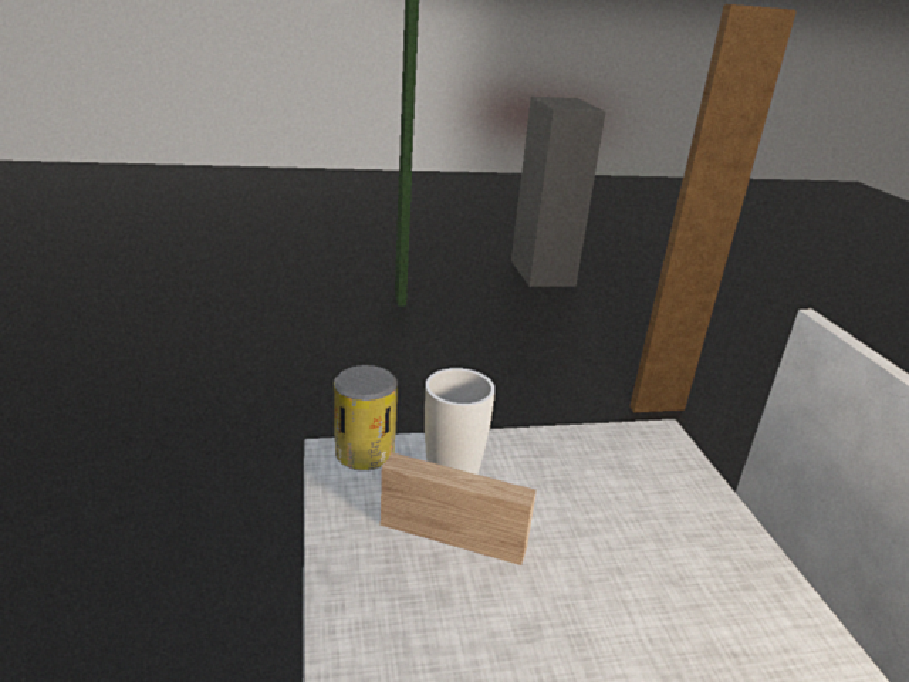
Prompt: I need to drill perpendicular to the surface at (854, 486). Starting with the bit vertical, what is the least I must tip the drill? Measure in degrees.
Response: approx. 90 degrees

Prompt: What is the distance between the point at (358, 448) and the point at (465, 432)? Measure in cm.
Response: approx. 13.5 cm

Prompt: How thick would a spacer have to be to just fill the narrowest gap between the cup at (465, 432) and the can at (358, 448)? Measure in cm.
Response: approx. 3.7 cm

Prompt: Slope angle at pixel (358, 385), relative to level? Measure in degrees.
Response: approx. 0 degrees

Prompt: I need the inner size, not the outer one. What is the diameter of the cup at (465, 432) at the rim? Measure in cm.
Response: approx. 7.1 cm

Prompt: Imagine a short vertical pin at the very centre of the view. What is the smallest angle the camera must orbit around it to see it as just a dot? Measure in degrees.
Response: approx. 62 degrees

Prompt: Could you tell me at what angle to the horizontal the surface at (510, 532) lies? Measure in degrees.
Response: approx. 90 degrees

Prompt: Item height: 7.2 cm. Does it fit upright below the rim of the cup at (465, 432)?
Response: yes

